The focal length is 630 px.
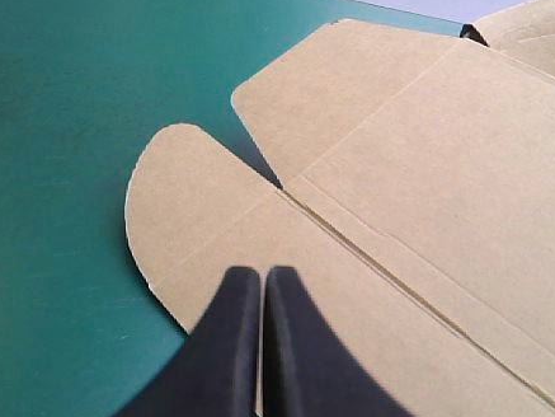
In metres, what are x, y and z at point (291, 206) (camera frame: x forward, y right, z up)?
(0.374, 0.008, 0.001)

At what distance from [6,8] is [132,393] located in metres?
0.45

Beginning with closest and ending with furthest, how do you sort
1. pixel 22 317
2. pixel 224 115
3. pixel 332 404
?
pixel 332 404, pixel 22 317, pixel 224 115

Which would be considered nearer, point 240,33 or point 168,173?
point 168,173

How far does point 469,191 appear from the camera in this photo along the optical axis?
36.5 centimetres

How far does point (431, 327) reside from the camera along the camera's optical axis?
322mm

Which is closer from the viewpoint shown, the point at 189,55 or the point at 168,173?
the point at 168,173

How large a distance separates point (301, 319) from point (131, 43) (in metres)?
0.52

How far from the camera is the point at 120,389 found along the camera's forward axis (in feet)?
1.01

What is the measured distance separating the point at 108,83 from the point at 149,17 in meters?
0.14

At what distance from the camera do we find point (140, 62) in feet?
1.79

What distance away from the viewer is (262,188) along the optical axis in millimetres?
385

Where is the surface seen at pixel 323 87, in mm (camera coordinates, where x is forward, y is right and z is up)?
(435, 32, 85)

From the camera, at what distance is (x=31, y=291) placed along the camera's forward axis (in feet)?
1.12

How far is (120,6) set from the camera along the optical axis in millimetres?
631

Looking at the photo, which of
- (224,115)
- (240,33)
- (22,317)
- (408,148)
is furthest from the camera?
(240,33)

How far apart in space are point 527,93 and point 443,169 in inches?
3.24

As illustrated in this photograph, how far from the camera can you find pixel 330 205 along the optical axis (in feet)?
1.22

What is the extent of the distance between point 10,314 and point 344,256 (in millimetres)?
179

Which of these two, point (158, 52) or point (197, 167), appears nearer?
point (197, 167)

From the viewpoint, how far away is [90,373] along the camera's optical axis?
312 millimetres

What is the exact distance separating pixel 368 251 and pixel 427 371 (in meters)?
0.07

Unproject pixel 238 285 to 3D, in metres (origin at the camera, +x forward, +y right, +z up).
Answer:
(0.109, -0.007, -0.013)
